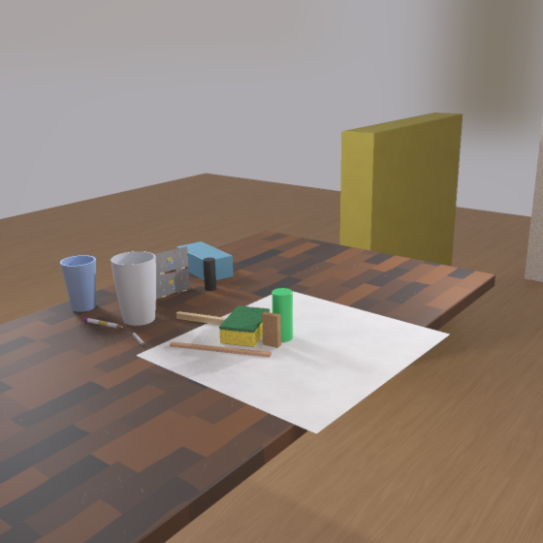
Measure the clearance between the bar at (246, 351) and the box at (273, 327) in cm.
about 2.7 centimetres
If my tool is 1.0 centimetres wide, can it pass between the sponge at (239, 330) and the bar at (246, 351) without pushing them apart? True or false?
true
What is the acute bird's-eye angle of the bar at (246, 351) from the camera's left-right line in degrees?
about 15 deg
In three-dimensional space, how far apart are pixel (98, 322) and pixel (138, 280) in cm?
about 12.3 centimetres
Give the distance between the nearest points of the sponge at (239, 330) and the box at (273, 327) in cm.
about 1.0 centimetres
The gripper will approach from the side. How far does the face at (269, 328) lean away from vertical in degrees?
about 0 deg
